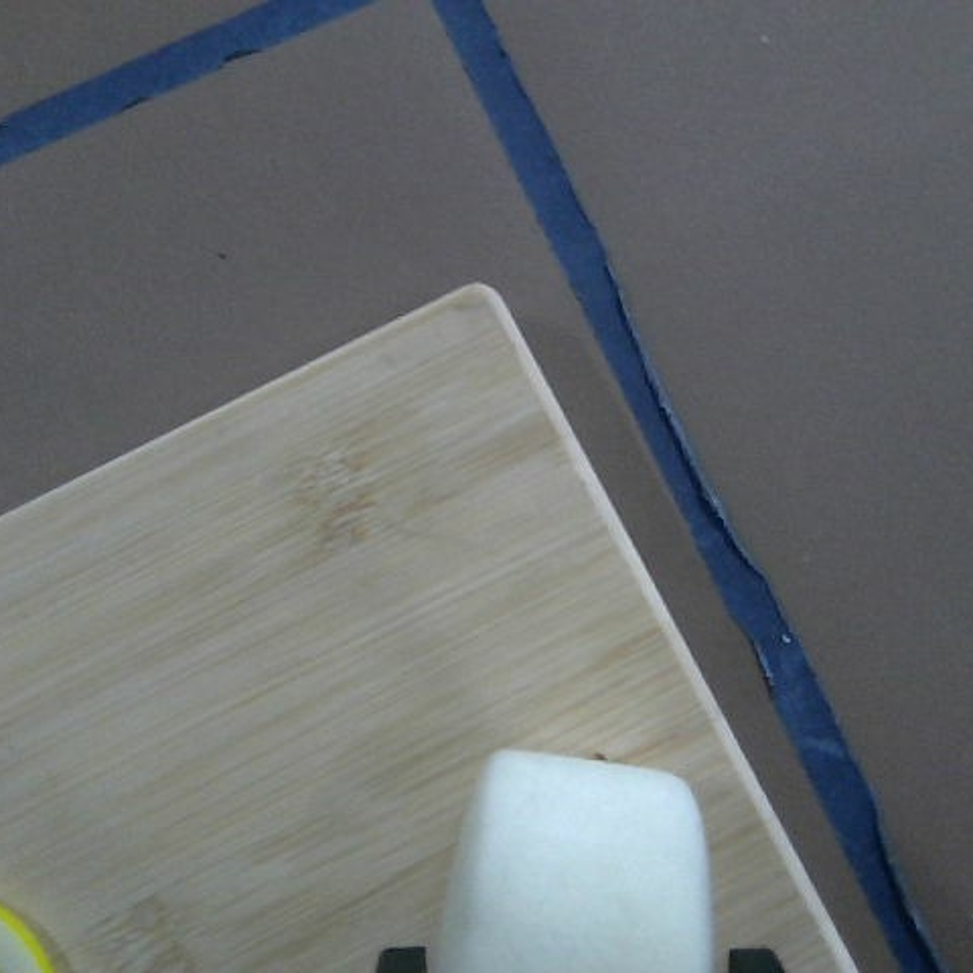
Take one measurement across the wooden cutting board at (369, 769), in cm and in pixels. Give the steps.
Real size: about 12.0 cm
Endpoints: (45, 931), (670, 621)
Apparent size = sqrt((670 - 45)^2 + (931 - 621)^2) = 698 px
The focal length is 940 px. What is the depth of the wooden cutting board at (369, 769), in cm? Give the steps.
Depth = focal length * real size / apparent size = 940 * 12.0 / 698 = 16.2 cm
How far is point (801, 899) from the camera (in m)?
0.159
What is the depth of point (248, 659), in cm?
16.6
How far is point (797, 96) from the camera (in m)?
0.194
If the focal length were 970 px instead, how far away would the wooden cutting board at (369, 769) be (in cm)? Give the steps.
Depth = focal length * real size / apparent size = 970 * 12.0 / 698 = 16.7 cm
